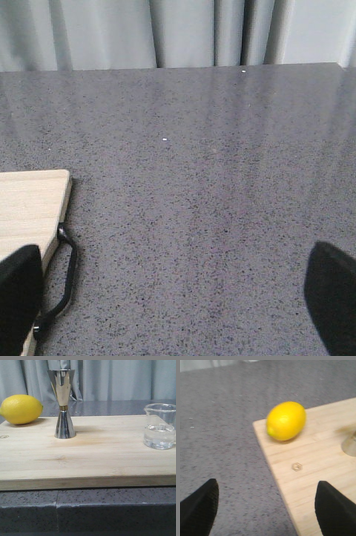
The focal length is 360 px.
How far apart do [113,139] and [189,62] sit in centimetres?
27.9

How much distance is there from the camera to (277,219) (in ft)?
1.269

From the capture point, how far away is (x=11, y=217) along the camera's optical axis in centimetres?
36.4

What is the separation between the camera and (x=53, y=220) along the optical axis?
35.9 cm

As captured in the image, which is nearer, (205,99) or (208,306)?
(208,306)

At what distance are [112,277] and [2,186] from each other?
0.170 metres

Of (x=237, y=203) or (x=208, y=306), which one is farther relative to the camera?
(x=237, y=203)

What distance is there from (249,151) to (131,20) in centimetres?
33.4

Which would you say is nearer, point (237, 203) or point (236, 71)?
point (237, 203)

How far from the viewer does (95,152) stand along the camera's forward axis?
0.480 meters

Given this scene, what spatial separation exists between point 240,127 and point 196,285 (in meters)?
0.277

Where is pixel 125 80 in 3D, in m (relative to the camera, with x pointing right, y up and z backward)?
(-0.094, 0.173, -0.648)

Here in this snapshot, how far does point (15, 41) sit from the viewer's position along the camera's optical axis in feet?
2.137

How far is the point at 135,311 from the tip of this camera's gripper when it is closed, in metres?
0.208

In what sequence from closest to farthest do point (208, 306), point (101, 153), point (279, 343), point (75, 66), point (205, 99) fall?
1. point (279, 343)
2. point (208, 306)
3. point (101, 153)
4. point (205, 99)
5. point (75, 66)

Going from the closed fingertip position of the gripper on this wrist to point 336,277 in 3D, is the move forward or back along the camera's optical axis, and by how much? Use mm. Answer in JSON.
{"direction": "back", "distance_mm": 27}

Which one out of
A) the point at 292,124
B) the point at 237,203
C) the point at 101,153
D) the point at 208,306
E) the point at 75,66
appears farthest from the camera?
the point at 75,66

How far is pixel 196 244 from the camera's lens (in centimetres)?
36.1

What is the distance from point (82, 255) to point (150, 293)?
0.080 metres

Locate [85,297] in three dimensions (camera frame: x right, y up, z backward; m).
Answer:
(-0.080, -0.102, -0.316)

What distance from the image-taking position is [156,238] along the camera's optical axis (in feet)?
1.202

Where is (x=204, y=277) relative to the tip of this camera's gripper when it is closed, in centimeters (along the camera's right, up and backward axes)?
(2.2, -6.1, -21.3)

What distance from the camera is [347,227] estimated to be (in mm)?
379

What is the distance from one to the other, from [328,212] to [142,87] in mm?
379

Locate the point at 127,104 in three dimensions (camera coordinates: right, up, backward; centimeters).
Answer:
(-8.2, 11.9, -58.3)

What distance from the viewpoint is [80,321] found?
0.983 ft

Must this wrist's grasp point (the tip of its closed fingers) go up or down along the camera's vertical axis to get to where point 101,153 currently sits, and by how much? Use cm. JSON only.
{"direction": "up", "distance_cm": 6.1}
